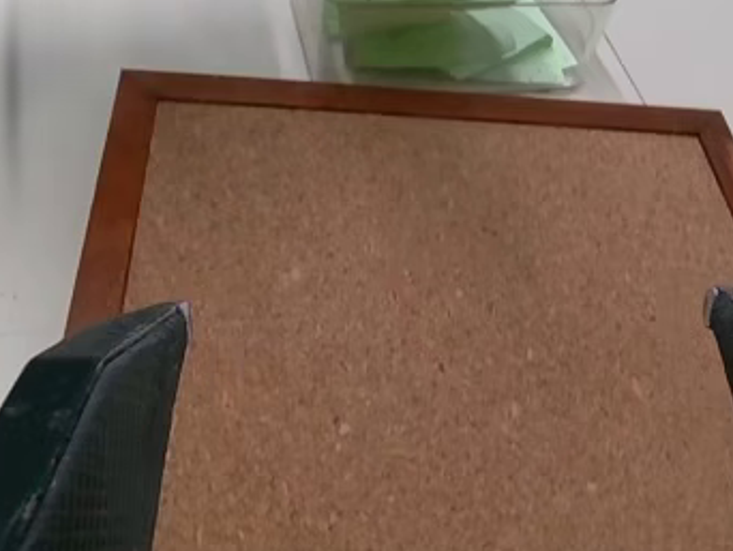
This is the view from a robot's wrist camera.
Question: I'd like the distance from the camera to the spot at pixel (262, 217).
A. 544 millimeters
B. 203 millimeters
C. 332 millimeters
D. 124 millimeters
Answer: C

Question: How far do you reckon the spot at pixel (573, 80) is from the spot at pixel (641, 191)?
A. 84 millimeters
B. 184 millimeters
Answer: A

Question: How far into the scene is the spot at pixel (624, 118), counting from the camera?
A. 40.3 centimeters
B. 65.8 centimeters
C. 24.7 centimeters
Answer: A

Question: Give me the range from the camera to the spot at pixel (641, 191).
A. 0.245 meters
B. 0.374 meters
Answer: B

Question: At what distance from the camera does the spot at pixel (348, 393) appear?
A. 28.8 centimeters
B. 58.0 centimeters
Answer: A

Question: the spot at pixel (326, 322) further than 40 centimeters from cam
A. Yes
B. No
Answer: B

